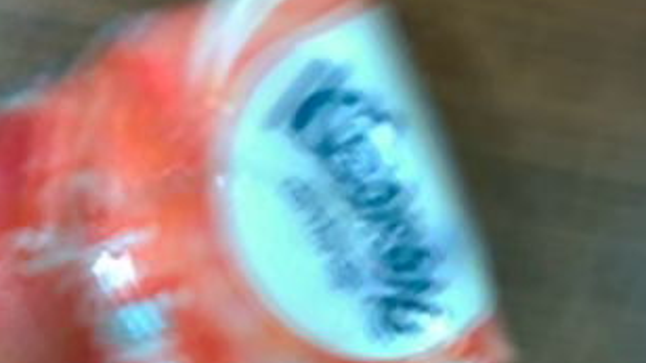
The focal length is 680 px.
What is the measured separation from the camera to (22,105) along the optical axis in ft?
0.250

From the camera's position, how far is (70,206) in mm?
74

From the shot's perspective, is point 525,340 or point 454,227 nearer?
point 454,227

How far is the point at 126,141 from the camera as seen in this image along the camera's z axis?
7.3cm

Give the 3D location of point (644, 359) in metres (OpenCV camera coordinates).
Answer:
(0.053, 0.030, 0.108)

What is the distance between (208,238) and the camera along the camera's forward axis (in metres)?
0.073

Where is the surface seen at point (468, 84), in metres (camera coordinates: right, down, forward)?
(0.022, -0.014, 0.101)

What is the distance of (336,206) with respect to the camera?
0.073 meters

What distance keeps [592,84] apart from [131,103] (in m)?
0.068

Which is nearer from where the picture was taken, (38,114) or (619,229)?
(38,114)

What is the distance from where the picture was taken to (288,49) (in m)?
0.071

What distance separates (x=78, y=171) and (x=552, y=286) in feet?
0.237

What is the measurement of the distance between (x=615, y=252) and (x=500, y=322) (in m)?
0.021

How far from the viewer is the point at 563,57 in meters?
0.101

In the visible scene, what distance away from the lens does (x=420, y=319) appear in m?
0.076

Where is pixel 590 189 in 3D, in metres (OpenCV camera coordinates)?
(0.042, 0.001, 0.104)

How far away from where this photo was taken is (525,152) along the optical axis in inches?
4.04

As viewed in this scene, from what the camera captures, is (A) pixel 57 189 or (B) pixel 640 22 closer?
(A) pixel 57 189

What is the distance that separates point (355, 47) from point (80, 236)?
0.036 m
